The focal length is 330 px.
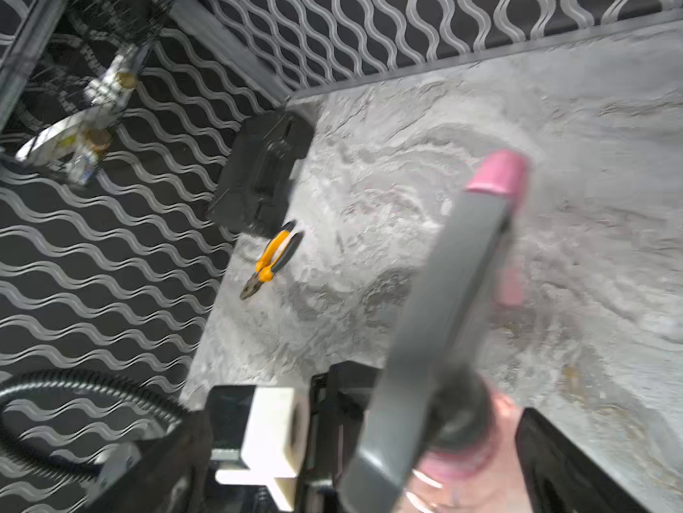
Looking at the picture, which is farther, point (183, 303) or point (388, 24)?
point (183, 303)

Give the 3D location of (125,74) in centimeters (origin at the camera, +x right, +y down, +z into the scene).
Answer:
(-30.7, -24.3, 48.6)

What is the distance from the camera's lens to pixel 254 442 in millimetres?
159

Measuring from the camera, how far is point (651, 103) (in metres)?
0.313

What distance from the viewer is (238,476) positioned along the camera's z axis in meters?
0.169

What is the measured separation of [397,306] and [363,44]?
1.458 ft

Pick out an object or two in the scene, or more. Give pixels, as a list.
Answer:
- spray nozzle (466, 270)

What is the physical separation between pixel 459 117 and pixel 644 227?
26.3 centimetres

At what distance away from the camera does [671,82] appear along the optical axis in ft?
1.006

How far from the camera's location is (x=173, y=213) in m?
0.697

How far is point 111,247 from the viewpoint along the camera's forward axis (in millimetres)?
631

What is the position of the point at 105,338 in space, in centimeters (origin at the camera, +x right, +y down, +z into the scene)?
(-43.0, 13.9, 64.3)

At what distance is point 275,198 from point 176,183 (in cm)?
22.6

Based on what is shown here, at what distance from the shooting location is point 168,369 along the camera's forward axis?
72.8cm

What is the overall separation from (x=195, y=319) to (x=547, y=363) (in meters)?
0.685

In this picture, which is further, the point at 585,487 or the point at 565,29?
the point at 565,29

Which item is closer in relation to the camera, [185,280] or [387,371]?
[387,371]

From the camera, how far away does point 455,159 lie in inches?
17.54
